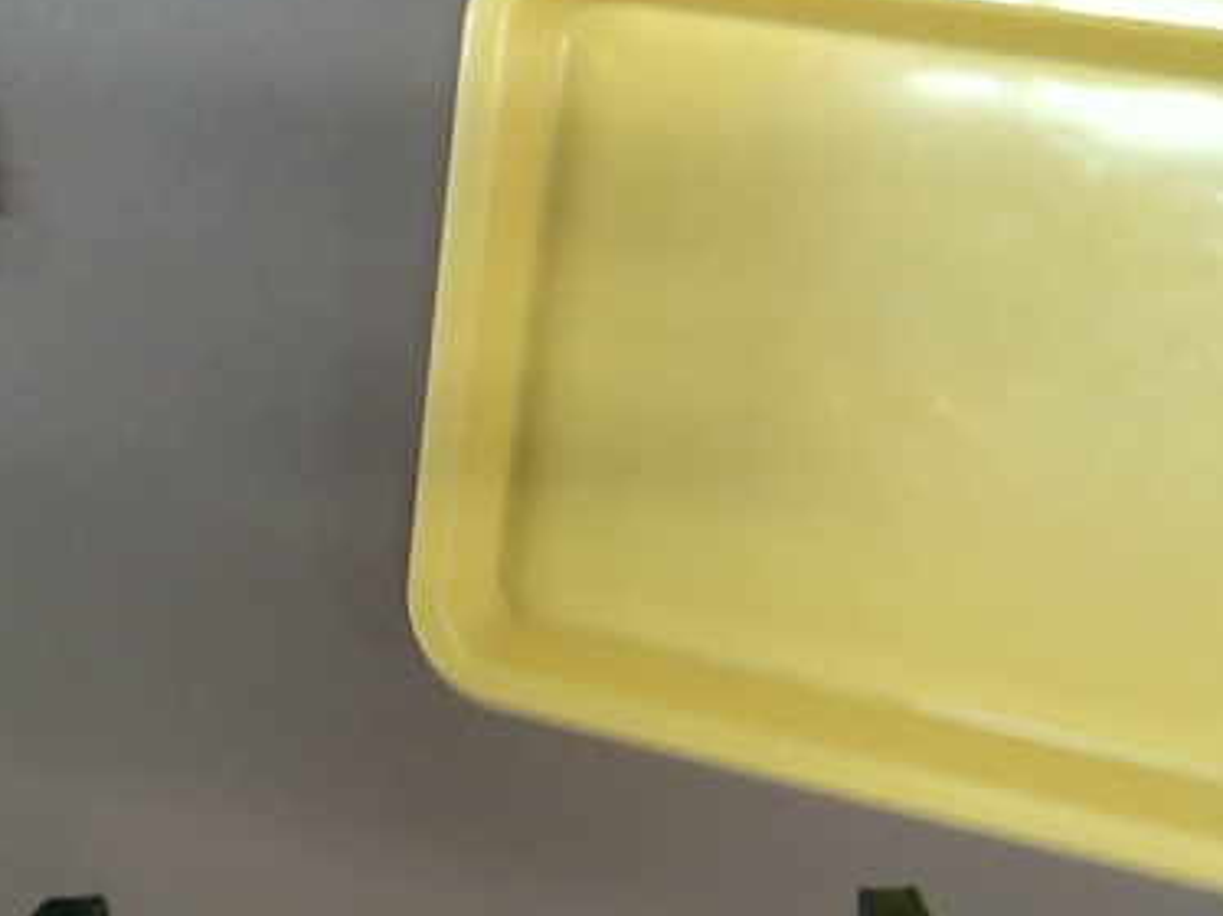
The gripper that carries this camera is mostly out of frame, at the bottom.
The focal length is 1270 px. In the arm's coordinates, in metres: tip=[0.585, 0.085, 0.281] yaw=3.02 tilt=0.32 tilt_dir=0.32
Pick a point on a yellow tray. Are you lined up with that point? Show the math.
Yellow tray: pixel (1015, 397)
Going straight down, the gripper lands at: (772, 428)
Gap right in the picture ≈ 0.077 m
Gap up in the picture ≈ 0.014 m
Picture right, in the arm's axes = (cos(yaw), sin(yaw)) = (cos(3.02), sin(3.02)) = (-0.993, 0.121)
Picture up, in the arm's axes = (-sin(yaw), cos(yaw)) = (-0.121, -0.993)
Move = gap right * picture right + gap up * picture up = 0.077 * (-0.993, 0.121) + 0.014 * (-0.121, -0.993) = (-0.078, -0.005) m
New position = tip + move = (0.585, 0.085) + (-0.078, -0.005) = (0.507, 0.080) m
Length of the move = sqrt((-0.078)^2 + (-0.005)^2) = 0.078 m
Lined up (within 0.02 m)? 0.078 >= 0.02, so no
